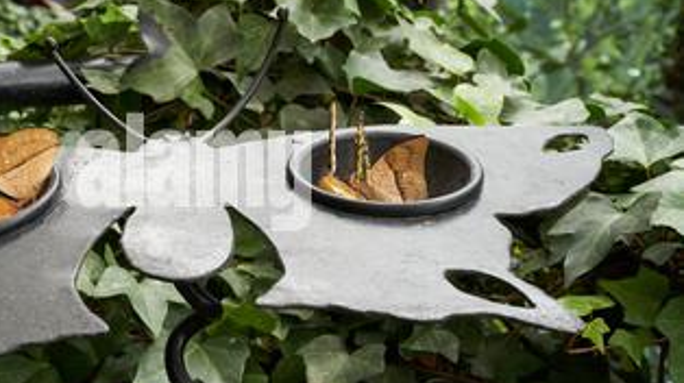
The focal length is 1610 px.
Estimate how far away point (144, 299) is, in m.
1.07
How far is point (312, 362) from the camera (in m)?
1.06
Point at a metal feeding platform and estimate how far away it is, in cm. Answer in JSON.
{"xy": [164, 242], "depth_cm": 86.8}
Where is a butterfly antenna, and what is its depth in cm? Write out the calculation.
Pixel: (255, 79)
Edges: (208, 140), (286, 11)
Apparent span = sqrt((286 - 208)^2 + (140 - 11)^2) = 151 px
Actual span: about 10.3 cm
Distance from the camera = focal length * actual span / apparent span = 1610 * 10.3 / 151 = 109.8 cm
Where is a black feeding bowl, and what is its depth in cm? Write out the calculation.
Pixel: (438, 175)
Edges: (288, 166), (482, 181)
Apparent span = sqrt((482 - 288)^2 + (181 - 166)^2) = 195 px
Actual span: about 11.5 cm
Distance from the camera = focal length * actual span / apparent span = 1610 * 11.5 / 195 = 94.9 cm
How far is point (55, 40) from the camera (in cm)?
127.7
